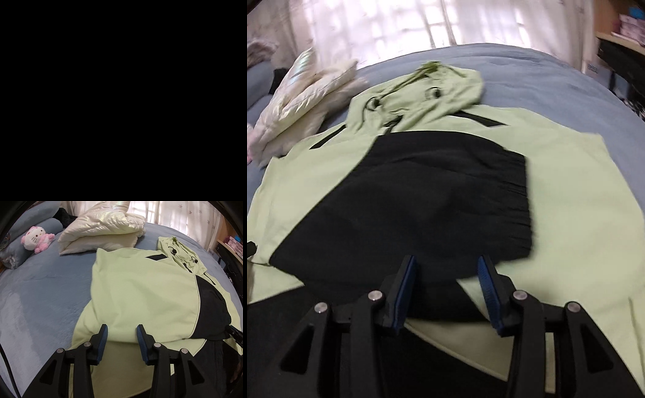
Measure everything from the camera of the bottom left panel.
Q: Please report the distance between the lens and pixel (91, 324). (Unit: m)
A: roughly 0.116 m
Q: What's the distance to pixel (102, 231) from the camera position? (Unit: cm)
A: roughly 19.3 cm
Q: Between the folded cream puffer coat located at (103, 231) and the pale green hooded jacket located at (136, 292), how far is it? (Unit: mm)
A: roughly 194 mm
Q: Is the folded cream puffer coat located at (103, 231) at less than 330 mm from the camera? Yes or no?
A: yes
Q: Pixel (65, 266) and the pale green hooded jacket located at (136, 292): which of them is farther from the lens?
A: pixel (65, 266)
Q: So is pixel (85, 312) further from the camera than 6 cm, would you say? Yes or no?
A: yes
